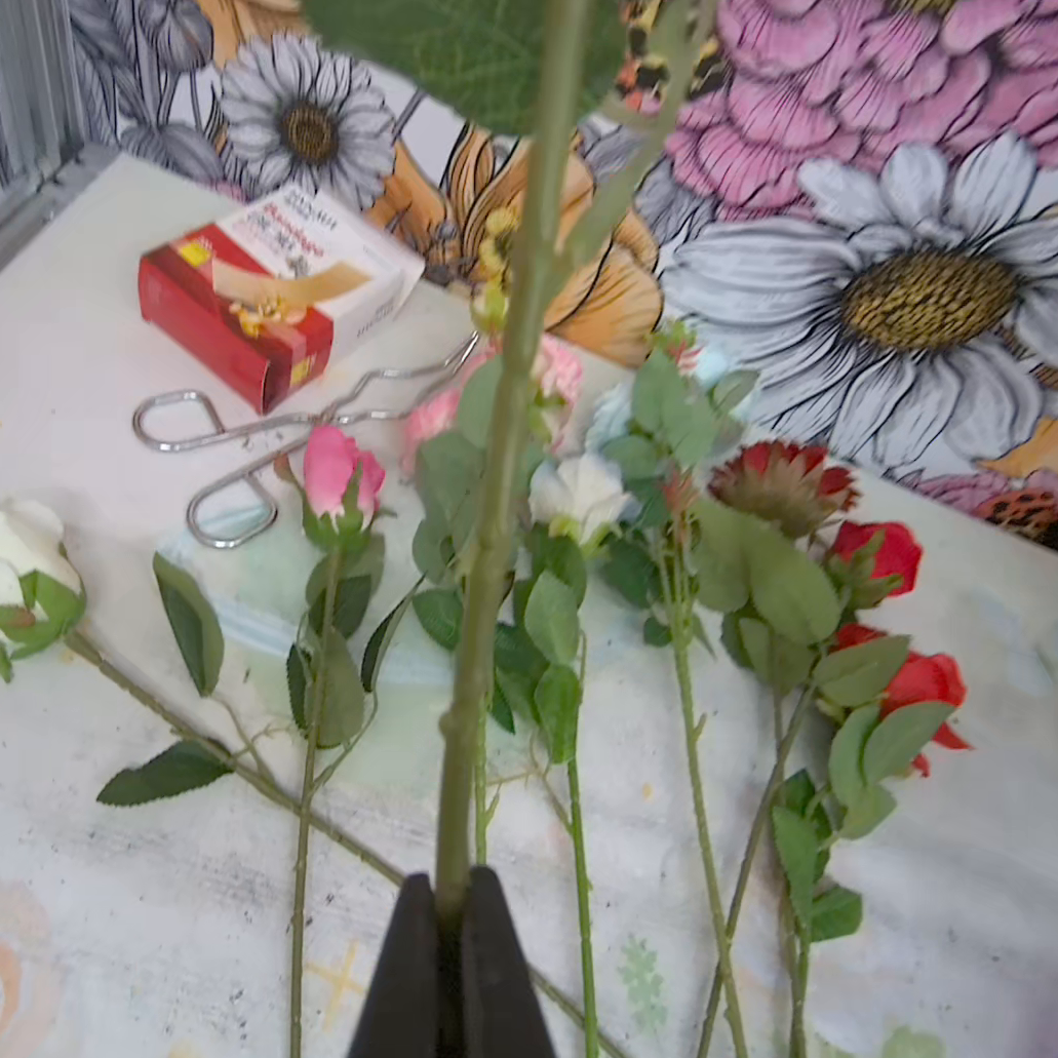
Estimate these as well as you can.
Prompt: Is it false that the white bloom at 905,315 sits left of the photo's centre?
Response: yes

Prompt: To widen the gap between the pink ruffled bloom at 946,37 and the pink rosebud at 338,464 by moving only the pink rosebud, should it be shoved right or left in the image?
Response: left

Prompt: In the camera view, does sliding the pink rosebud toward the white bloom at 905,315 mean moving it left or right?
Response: right

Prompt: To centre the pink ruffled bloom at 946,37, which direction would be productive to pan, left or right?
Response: right

